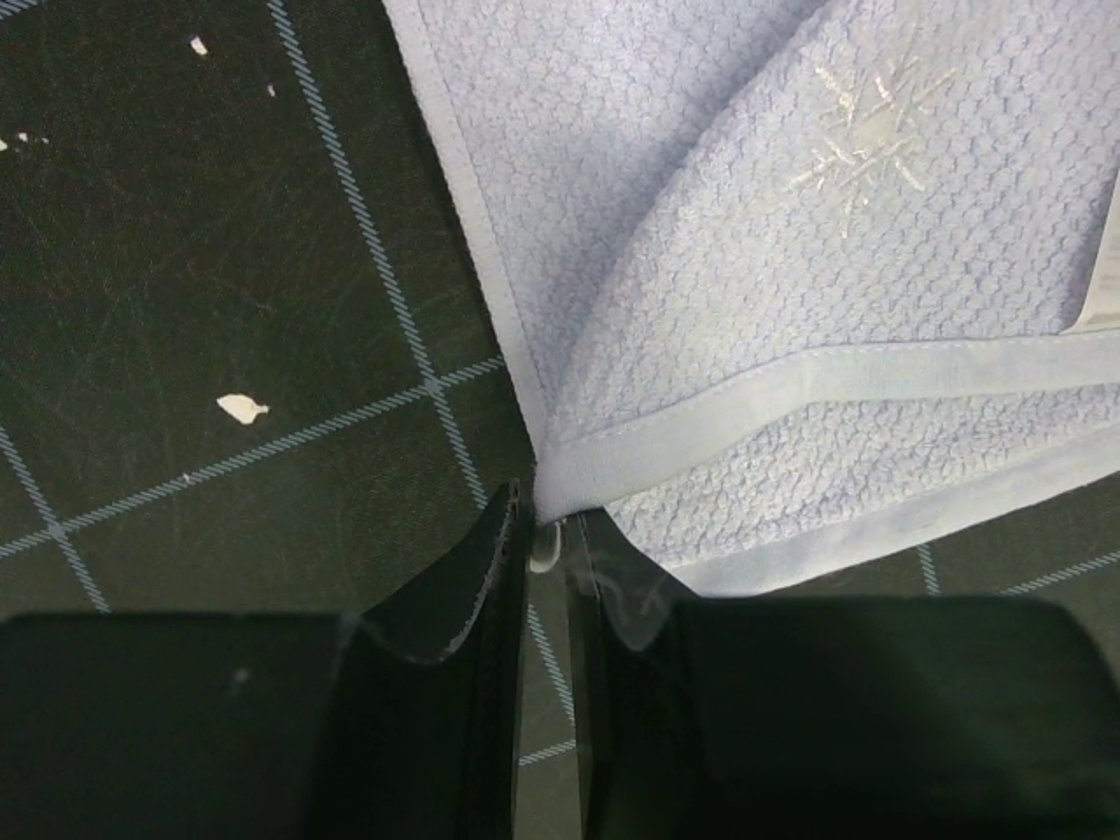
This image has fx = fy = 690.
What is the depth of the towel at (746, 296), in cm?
16.4
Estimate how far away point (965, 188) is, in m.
0.155
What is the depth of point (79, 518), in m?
0.173
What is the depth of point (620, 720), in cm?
5.3
